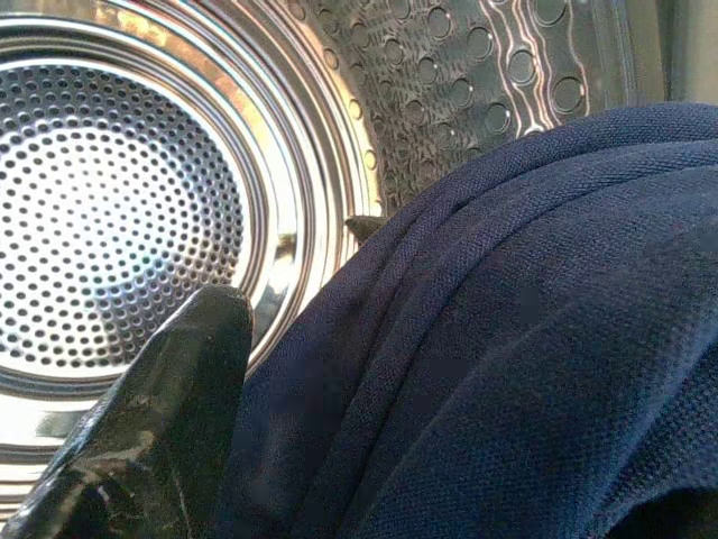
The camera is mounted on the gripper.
Give the depth of the spot at pixel (x=16, y=182) relative to the camera. (Unit: millimeters) No need to be exact. Tell me briefly.
Answer:
Approximately 422 millimeters.
What's the distance to the spot at pixel (x=261, y=19) from the camera position, in millimeters? No need to be exact. Answer in a sentence.
Answer:
I'd estimate 457 millimeters.
Tell me the distance between the camera and the spot at pixel (x=485, y=88). (Unit: millimeters) No need to be exact. Answer in a sentence.
Answer:
The depth is 342 millimeters.
What's the z-distance of the spot at pixel (x=603, y=21) from the camera, in millimeters? No need to be exact. Tell me briefly.
Answer:
Approximately 243 millimeters.
